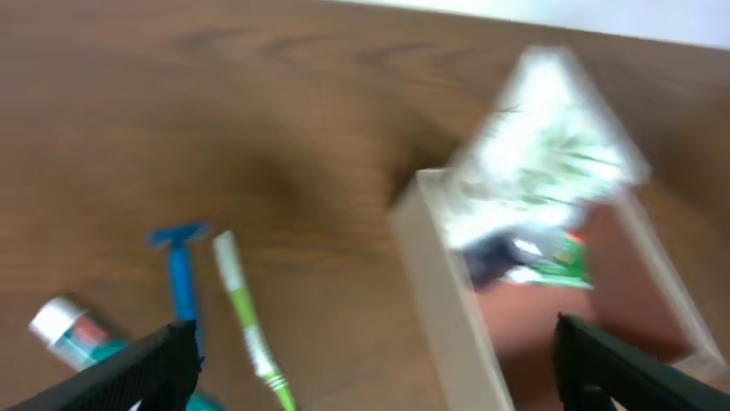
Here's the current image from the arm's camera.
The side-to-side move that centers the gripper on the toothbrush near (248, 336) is 0.09 m left.
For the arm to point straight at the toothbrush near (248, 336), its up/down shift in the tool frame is 0.15 m down.
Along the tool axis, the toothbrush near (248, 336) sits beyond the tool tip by 0.14 m.
